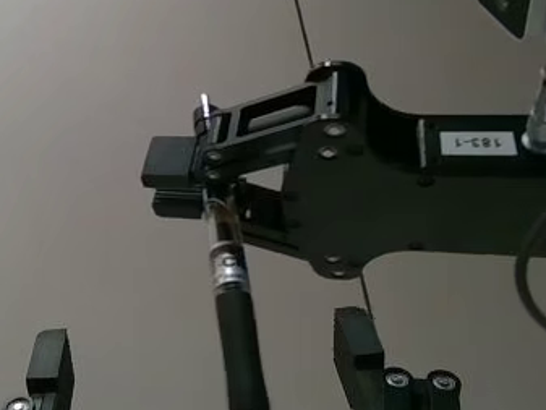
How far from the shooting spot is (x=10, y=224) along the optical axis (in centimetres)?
38.7

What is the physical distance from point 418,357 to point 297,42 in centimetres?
29.0

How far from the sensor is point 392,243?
0.242 metres

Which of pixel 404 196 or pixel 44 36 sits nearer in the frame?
pixel 404 196

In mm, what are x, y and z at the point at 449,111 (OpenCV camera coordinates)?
(181, -99, 688)

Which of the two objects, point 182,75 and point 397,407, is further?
point 182,75

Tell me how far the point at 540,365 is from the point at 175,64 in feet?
1.492

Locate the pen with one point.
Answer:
(235,331)

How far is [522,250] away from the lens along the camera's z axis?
245 mm

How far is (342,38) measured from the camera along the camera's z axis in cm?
61.6

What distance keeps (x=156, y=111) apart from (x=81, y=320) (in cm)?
16.2

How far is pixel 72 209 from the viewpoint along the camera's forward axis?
16.28 inches

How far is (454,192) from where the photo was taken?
0.222 metres

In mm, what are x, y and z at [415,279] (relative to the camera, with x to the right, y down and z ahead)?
(123, 64, 597)

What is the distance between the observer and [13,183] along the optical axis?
0.393m

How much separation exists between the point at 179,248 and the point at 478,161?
27.7 centimetres

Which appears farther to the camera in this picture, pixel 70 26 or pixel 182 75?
pixel 182 75

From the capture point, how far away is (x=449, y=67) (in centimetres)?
70.6
